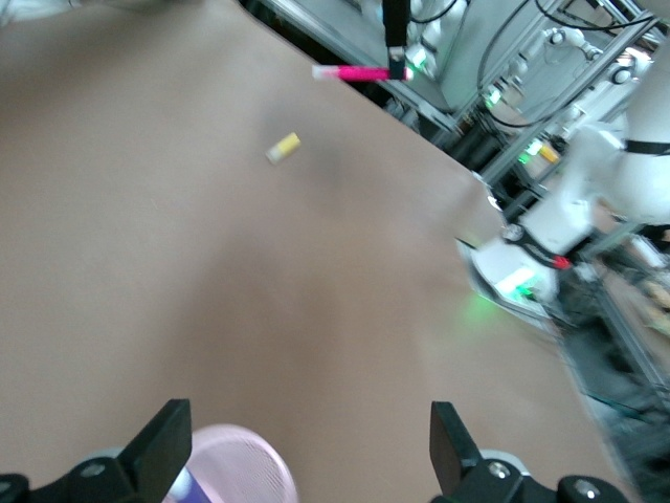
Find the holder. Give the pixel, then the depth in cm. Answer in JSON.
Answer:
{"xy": [247, 467], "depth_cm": 30.4}

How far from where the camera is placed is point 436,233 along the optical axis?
0.953 meters

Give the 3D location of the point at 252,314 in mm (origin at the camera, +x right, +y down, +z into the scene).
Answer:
(-103, 71, 491)

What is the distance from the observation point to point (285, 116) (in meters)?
0.887

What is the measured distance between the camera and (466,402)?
60.9 centimetres

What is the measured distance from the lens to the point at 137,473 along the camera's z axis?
0.112 metres

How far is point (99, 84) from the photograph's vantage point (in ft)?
1.975

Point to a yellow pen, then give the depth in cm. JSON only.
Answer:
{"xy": [283, 148], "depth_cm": 77.3}

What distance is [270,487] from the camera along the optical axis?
0.993 feet

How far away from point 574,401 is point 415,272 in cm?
43.2

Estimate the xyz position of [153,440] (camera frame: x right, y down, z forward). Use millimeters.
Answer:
(-55, 55, 121)

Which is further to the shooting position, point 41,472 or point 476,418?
point 476,418

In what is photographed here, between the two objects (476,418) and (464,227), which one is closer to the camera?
(476,418)

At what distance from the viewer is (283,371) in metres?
0.461

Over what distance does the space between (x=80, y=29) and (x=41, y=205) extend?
0.415 metres

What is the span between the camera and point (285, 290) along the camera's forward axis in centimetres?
54.6

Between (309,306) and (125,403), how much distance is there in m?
0.260

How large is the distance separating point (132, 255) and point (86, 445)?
203mm

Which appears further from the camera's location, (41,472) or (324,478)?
(324,478)
